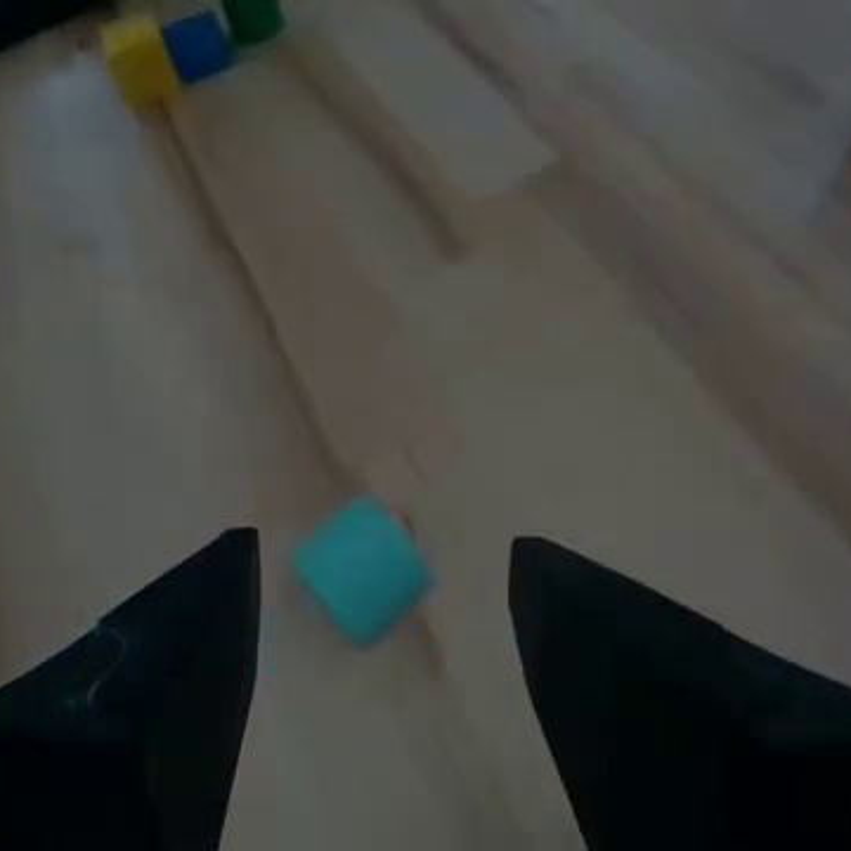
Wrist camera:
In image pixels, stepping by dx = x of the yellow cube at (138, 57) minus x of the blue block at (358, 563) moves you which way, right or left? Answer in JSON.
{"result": "left"}

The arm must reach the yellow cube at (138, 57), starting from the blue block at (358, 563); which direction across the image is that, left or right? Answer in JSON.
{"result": "left"}

